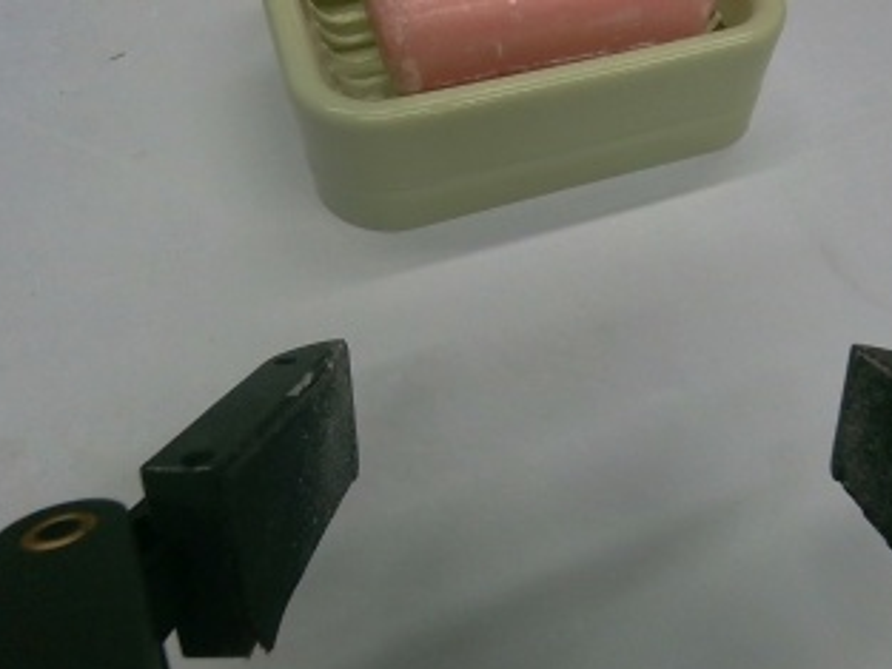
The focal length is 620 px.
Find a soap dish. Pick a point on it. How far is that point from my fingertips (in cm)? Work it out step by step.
Where the fingertips would meet: at (588, 383), depth ≈ 11.4 cm
Soap dish: at (423, 157), depth ≈ 13.6 cm
Ahead = object depth - fingertip depth = 13.6 - 11.4 = 2.2 cm
Right of the fingertips ≈ -3.4 cm
Down from the fingertips ≈ -4.8 cm
Total distance = √(ahead² + right² + down²) = √(2.2² + (-3.4)² + (-4.8)²) = 6.3 cm
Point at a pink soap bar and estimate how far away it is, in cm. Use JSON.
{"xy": [454, 41], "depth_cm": 12.9}
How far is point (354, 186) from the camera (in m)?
0.14
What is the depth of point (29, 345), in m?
0.13
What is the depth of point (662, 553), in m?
0.12
